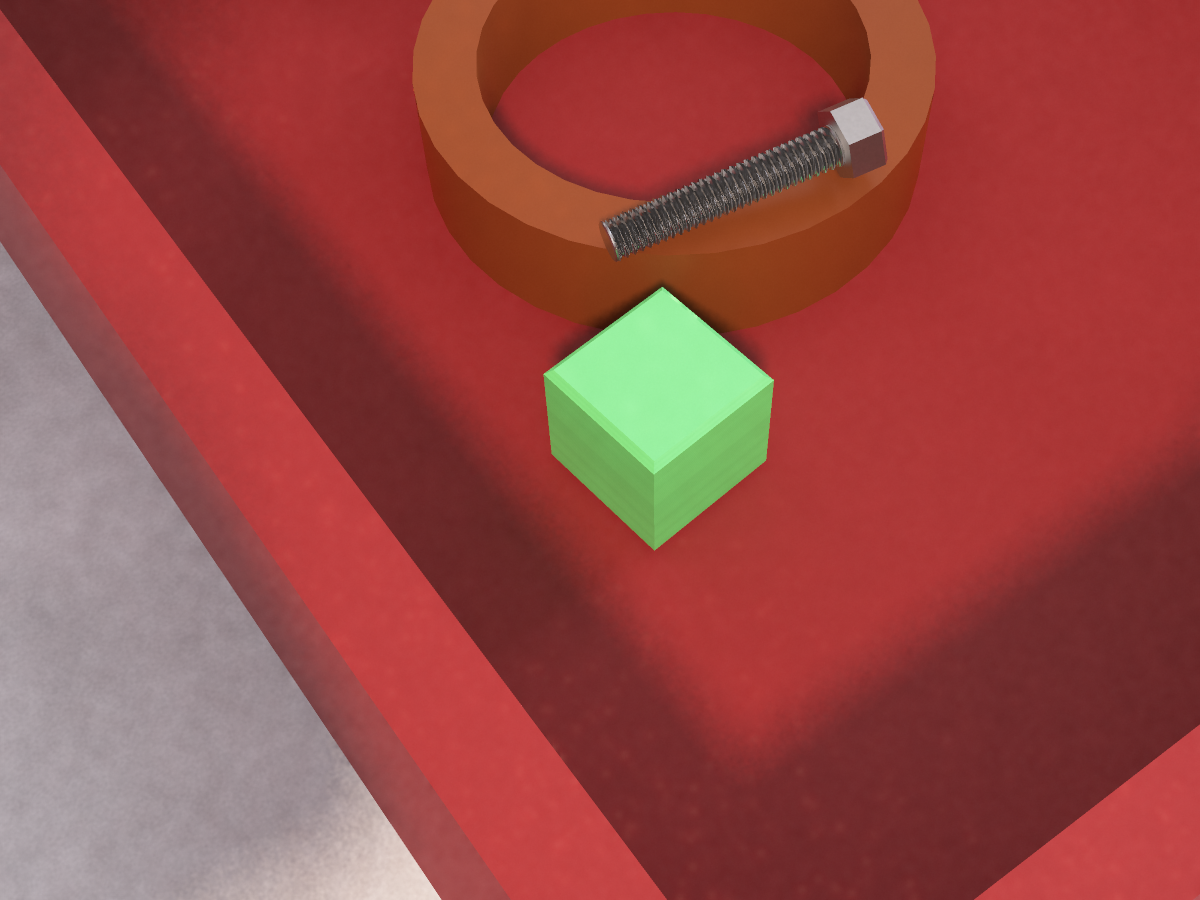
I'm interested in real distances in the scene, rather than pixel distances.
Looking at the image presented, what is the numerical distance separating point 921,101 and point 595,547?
10.5 centimetres

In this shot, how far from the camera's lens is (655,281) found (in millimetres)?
297

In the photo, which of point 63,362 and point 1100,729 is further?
point 63,362

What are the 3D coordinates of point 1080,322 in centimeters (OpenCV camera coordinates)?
(9.0, -2.4, 31.0)

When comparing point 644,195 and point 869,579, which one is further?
point 644,195

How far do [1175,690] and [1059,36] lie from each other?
0.498 ft

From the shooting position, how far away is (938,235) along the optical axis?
323 millimetres

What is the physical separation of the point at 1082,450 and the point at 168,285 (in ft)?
0.530

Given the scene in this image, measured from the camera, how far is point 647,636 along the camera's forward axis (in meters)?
0.277

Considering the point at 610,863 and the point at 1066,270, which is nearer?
the point at 610,863

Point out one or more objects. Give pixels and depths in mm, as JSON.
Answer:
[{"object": "bolt", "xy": [755, 179], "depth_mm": 289}, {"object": "cube", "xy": [658, 416], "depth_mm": 269}]

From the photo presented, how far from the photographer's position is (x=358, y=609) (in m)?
0.200

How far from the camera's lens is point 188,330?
225 mm

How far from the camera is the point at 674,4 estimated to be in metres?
0.357

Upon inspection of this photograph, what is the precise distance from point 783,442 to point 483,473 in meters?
0.054

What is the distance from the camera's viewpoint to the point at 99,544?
11.57 inches

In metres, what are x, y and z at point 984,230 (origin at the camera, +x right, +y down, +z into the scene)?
(0.075, -0.043, 0.323)

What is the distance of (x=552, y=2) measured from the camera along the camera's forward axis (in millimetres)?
345
